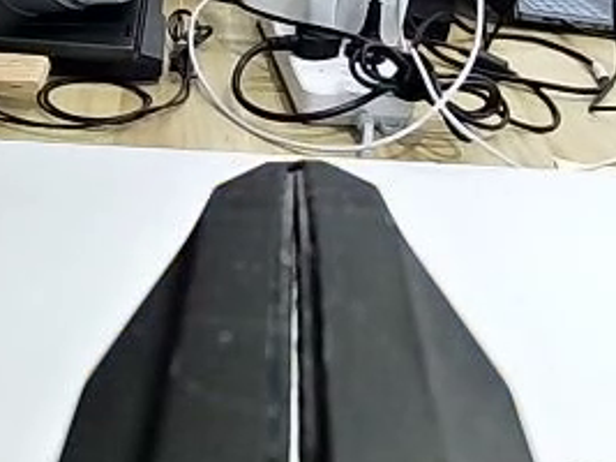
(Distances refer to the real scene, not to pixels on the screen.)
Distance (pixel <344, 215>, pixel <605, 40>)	76.4 cm.
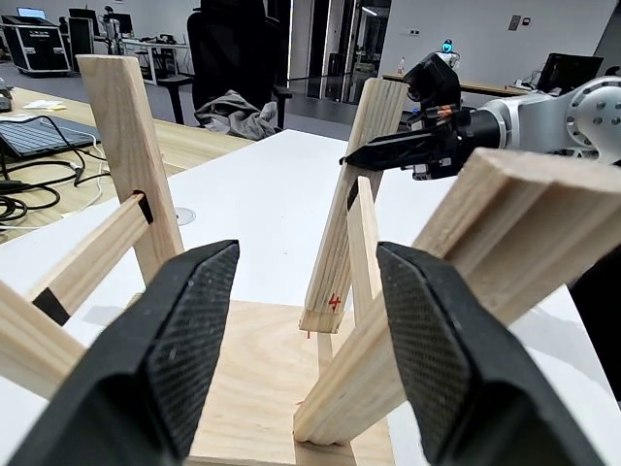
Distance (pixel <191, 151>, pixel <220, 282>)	76.5 cm.
